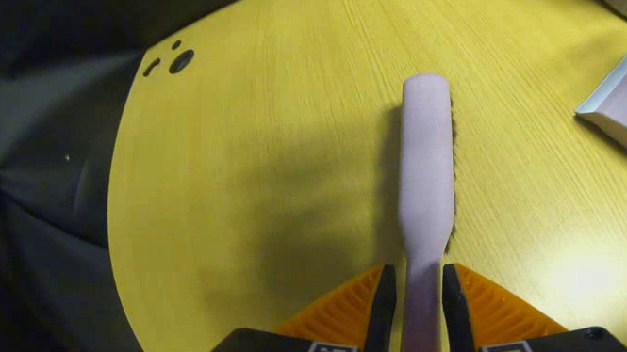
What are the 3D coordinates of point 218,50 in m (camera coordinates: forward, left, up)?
(0.390, 0.151, 0.193)

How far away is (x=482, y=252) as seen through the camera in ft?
0.607

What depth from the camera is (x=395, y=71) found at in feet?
0.886

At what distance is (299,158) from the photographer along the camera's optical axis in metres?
0.278

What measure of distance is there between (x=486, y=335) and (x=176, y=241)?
1.004 feet

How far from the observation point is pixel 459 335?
0.281ft

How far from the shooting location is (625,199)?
138 mm

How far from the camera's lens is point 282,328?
0.105 m

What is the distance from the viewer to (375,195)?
234 millimetres

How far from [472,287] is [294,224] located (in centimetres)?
16.6

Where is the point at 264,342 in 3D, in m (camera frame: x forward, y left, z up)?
(0.086, 0.021, -0.062)

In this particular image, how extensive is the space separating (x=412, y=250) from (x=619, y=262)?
0.167 metres

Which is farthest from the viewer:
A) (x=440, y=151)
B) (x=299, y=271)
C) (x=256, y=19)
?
(x=256, y=19)

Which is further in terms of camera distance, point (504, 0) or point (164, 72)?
point (164, 72)

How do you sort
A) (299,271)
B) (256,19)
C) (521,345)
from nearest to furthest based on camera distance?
(521,345) < (299,271) < (256,19)

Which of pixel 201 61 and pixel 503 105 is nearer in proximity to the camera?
pixel 503 105

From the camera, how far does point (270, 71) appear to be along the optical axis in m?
0.337

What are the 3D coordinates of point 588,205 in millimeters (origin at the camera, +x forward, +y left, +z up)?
(154, -197, -35)

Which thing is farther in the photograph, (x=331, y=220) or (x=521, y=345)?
(x=331, y=220)

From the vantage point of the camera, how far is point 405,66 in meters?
0.267

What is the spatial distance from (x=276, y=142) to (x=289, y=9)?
24.5 centimetres

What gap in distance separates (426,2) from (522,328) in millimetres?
382

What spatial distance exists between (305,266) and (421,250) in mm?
117
